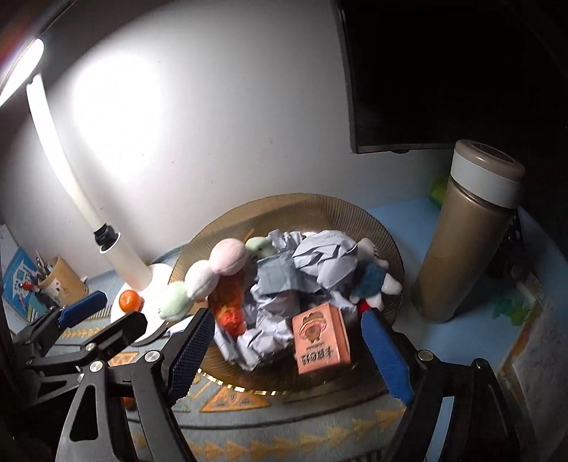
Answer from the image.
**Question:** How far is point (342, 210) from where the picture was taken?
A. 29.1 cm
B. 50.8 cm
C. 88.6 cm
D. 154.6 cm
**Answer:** A

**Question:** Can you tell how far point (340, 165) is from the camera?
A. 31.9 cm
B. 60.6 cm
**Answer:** A

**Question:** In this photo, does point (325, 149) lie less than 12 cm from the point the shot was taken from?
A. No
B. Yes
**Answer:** A

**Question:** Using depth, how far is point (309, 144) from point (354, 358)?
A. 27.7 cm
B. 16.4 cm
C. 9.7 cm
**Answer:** A

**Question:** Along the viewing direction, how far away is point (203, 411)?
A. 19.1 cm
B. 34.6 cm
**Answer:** A

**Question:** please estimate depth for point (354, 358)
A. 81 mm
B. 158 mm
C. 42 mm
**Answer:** B

